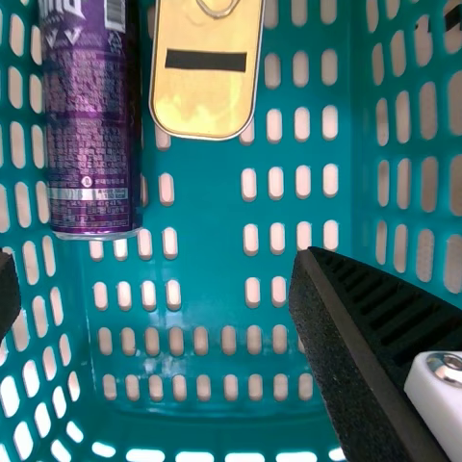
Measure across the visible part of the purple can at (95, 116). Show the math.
True span ≈ 5.2 cm
Endpoints: (46, 119), (138, 115)
Span in pixels = √((138 − 46)² + (119 − 115)²) = 92 px
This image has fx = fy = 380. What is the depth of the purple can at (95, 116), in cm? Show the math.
Distance from the camera = focal length × true span ÷ span in pixels = 380 × 5.2 ÷ 92 = 21.5 cm
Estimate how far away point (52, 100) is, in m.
0.20
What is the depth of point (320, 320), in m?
0.09
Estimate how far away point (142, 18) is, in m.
0.22
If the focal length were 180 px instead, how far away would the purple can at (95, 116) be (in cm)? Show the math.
Distance from the camera = focal length × true span ÷ span in pixels = 180 × 5.2 ÷ 92 = 10.2 cm
